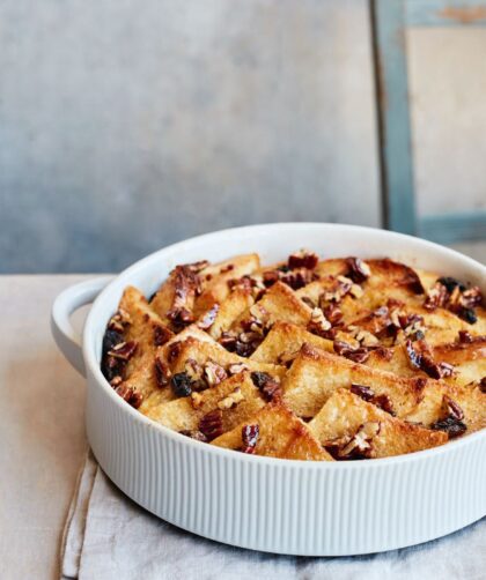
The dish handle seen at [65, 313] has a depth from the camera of 84.9 centimetres.
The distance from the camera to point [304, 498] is 68.9 centimetres.
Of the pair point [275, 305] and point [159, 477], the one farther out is point [275, 305].
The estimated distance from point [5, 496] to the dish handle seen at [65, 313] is 12.6 centimetres.
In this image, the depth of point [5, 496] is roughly 77.7 centimetres.
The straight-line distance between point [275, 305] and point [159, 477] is 15.5 centimetres.
